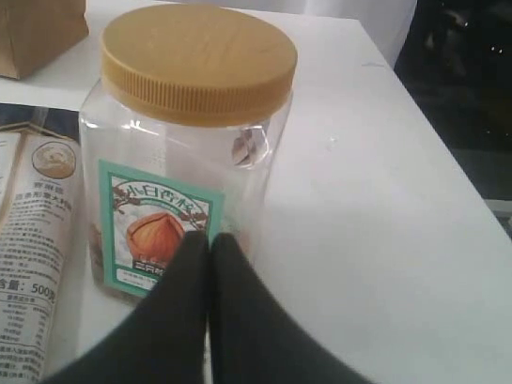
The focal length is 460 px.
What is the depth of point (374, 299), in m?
0.304
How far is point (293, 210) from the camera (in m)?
0.365
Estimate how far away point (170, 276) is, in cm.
9.1
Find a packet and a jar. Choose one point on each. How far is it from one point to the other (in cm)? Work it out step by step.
Packet: at (6, 230), depth ~ 27.9 cm
Jar: at (193, 126), depth ~ 18.1 cm
Offset across the image ~ 13.0 cm
Depth offset = 27.9 - 18.1 = 9.8 cm
Total distance = sqrt(offset across the image**2 + depth offset**2) = sqrt(13.0**2 + 9.8**2) = 16.3 cm
